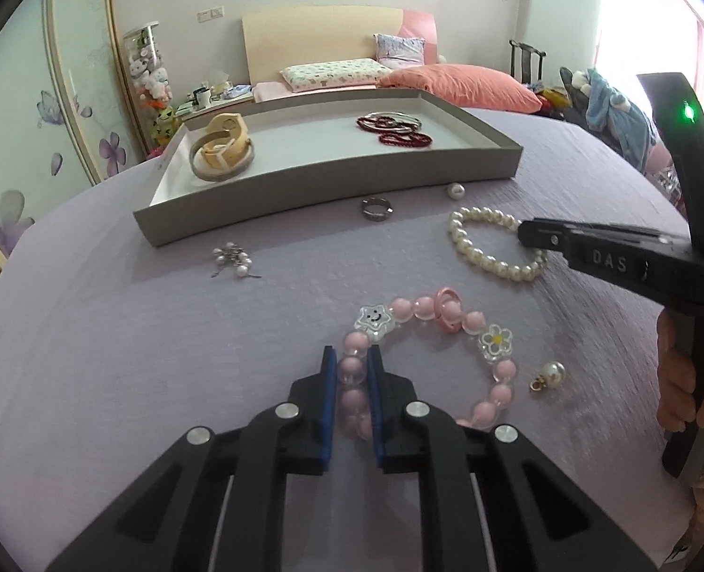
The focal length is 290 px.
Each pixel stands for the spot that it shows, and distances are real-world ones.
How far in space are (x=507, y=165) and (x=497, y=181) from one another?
19 mm

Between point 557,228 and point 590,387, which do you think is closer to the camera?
point 590,387

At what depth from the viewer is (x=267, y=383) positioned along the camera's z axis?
0.407 feet

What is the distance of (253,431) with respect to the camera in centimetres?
6.2

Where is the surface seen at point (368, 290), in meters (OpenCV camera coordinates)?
(0.009, 0.002, 0.157)

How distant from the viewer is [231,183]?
0.17 meters

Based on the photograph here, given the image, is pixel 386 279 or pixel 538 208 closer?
pixel 386 279

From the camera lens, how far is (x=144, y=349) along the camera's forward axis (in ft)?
0.43

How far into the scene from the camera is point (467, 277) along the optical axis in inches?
6.37

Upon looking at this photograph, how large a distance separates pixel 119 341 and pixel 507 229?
0.27 m

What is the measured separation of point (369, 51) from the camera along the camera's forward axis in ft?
5.34

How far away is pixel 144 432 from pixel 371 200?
20.4 centimetres

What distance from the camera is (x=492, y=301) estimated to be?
15.1 cm

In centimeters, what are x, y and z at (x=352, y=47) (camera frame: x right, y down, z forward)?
(0.2, -172.7, 157.5)

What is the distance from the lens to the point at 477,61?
1966mm

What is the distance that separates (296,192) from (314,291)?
0.251ft

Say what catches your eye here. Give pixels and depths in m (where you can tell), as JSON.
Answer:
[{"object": "pink bracelet", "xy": [428, 354]}, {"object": "purple cloth", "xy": [117, 354], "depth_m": 0.128}]

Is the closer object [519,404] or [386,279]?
[519,404]
